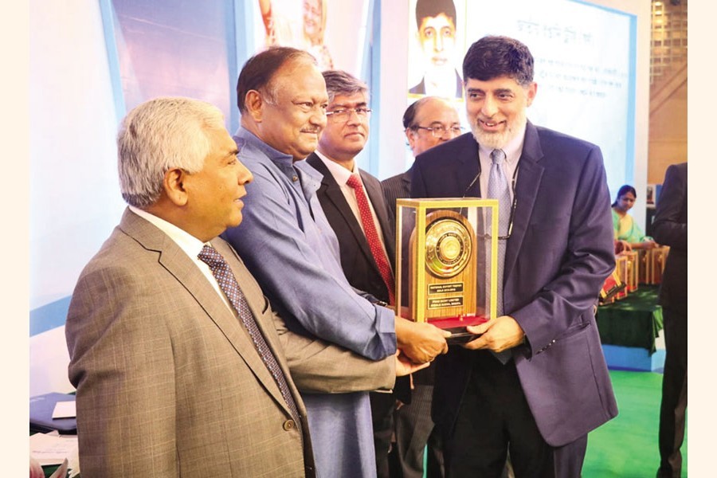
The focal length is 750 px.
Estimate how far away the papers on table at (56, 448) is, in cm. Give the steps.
Edges: (29, 448), (77, 448)
Real size ~ 15.5 cm
Apparent size = 77 - 29 = 48 px
Depth = focal length * real size / apparent size = 750 * 15.5 / 48 = 242.2 cm
